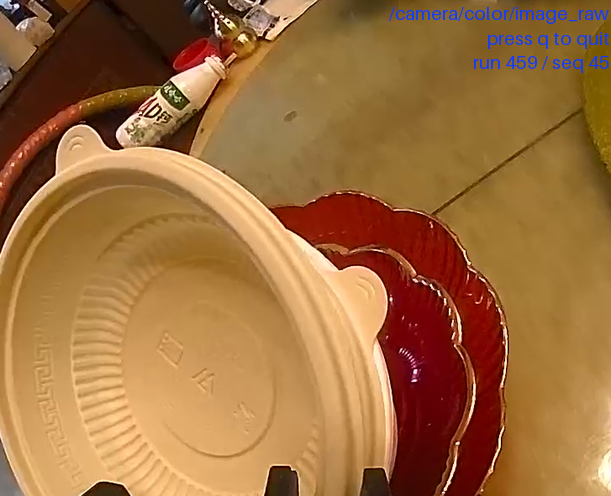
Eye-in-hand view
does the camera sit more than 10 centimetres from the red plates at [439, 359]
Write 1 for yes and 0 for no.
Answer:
1
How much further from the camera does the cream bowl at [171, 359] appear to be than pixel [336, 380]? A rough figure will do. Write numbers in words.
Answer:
eight centimetres
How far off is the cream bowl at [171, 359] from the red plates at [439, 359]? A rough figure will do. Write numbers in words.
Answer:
ten centimetres
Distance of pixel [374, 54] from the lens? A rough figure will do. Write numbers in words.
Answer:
forty-five centimetres
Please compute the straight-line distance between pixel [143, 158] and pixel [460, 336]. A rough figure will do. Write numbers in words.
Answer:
thirteen centimetres
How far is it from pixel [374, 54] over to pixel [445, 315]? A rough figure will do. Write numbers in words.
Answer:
thirty-two centimetres
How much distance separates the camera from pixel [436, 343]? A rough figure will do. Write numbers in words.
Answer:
twenty centimetres
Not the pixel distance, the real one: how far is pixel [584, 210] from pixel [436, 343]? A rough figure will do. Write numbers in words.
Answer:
fourteen centimetres
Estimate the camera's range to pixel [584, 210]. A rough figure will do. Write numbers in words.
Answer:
twenty-seven centimetres
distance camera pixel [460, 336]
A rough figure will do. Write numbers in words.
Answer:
nineteen centimetres
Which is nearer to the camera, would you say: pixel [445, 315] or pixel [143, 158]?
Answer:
pixel [143, 158]
